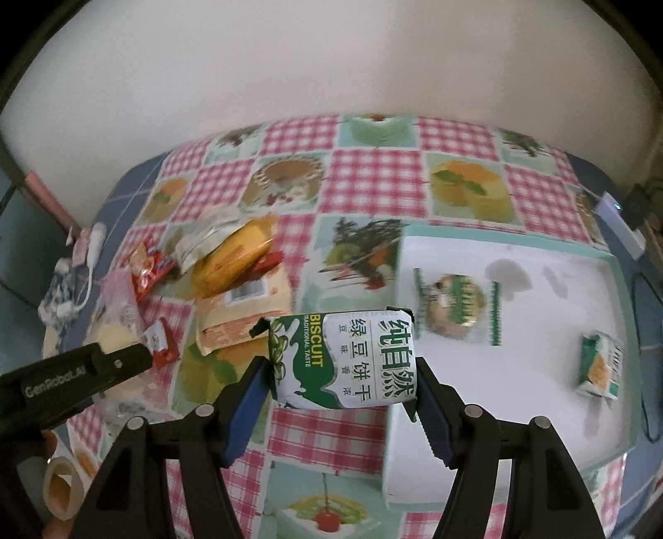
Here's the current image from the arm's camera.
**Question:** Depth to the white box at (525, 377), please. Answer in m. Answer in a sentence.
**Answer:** Seen from the camera, the white box at (525, 377) lies at a depth of 0.170 m.

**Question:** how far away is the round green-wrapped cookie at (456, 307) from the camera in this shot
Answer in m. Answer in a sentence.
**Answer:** The distance between the lens and the round green-wrapped cookie at (456, 307) is 0.186 m.

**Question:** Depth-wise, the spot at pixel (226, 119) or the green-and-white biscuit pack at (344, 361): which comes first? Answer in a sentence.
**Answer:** For the spot at pixel (226, 119) versus the green-and-white biscuit pack at (344, 361), closer to the camera is the green-and-white biscuit pack at (344, 361).

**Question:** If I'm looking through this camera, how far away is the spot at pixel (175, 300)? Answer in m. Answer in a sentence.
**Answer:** From where the picture was taken, the spot at pixel (175, 300) is about 0.264 m away.

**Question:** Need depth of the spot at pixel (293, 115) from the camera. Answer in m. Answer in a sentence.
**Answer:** The distance from the camera to the spot at pixel (293, 115) comes out to 0.394 m.

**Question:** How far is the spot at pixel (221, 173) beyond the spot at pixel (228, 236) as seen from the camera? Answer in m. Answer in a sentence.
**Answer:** The distance from the camera to the spot at pixel (221, 173) exceeds that to the spot at pixel (228, 236) by 0.132 m.

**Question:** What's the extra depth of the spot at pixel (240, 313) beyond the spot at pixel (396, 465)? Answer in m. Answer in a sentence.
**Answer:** The front-to-back separation from the spot at pixel (396, 465) back to the spot at pixel (240, 313) is 0.047 m.

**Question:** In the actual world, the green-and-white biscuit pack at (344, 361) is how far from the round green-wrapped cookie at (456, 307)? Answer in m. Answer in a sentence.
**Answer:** The distance separating the green-and-white biscuit pack at (344, 361) and the round green-wrapped cookie at (456, 307) is roughly 0.131 m.

